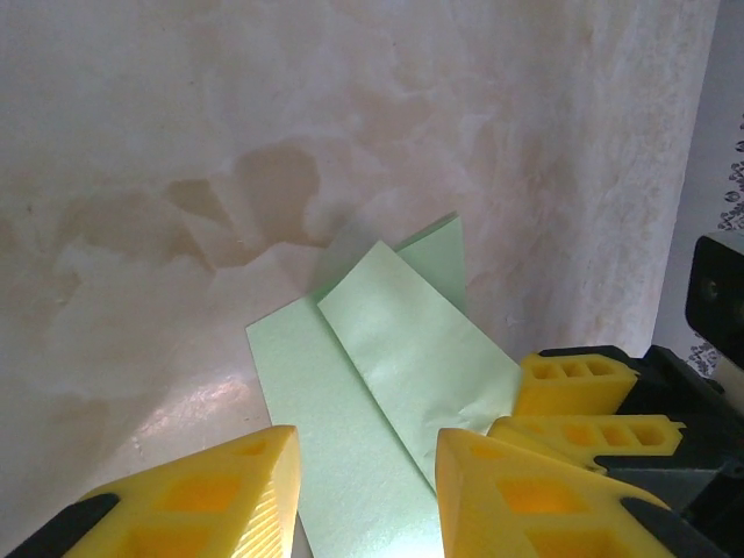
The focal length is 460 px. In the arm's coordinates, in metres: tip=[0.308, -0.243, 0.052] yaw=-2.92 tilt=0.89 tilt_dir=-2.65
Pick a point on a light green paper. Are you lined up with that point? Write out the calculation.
Light green paper: at (378, 316)
Spot straight below the gripper: (256, 393)
Error right in the picture: about 0.044 m
Error up in the picture: about 0.010 m
Picture right, in the arm's axes = (cos(yaw), sin(yaw)) = (cos(-2.92), sin(-2.92)) = (-0.976, -0.220)
Picture up, in the arm's axes = (-sin(yaw), cos(yaw)) = (0.220, -0.976)
Move = error right * picture right + error up * picture up = 0.044 * (-0.976, -0.220) + 0.010 * (0.220, -0.976) = (-0.041, -0.019) m
Target = tip + move = (0.308, -0.243) + (-0.041, -0.019) = (0.267, -0.262) m
Distance to move = sqrt((-0.041)^2 + (-0.019)^2) = 0.045 m
Lined up (within 0.02 m)? 0.045 >= 0.02, so no
